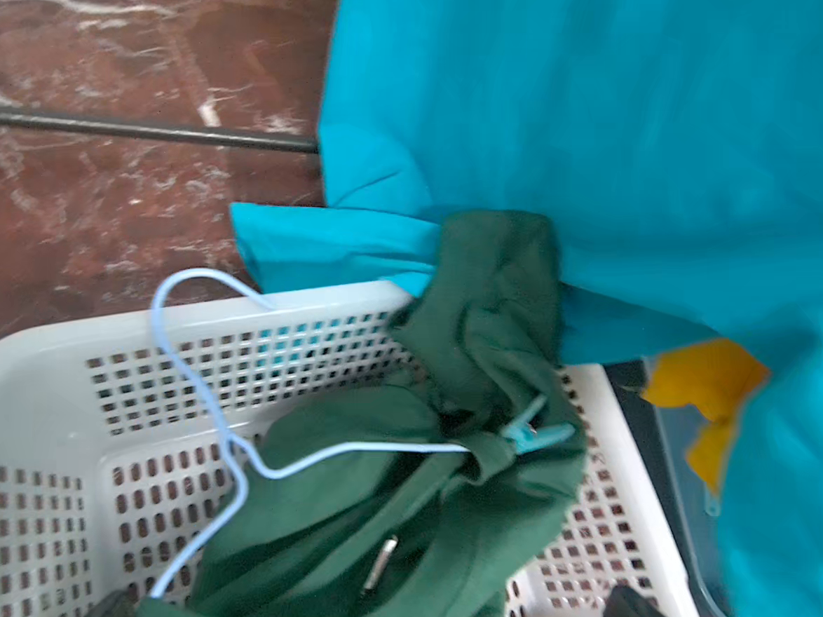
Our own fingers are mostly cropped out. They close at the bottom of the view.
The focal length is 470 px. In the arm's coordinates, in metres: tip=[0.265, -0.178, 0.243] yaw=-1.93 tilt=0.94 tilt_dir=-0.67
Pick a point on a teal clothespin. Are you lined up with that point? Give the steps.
Teal clothespin: pixel (533, 435)
Going straight down, the gripper lands at: (237, 577)
Offset right in the image ≈ 0.158 m
Offset up in the image ≈ 0.072 m
Image right, in the arm's axes = (cos(yaw), sin(yaw)) = (cos(-1.93), sin(-1.93)) = (-0.352, -0.936)
Image up, in the arm's axes = (-sin(yaw), cos(yaw)) = (0.936, -0.352)
Move = offset right × image right + offset up × image up = 0.158 × (-0.352, -0.936) + 0.072 × (0.936, -0.352) = (0.012, -0.173) m
New position = tip + move = (0.265, -0.178) + (0.012, -0.173) = (0.277, -0.351) m
Distance to move = √(0.012² + (-0.173)²) = 0.173 m
Lined up (within 0.02 m)? 0.173 ≥ 0.02, so no
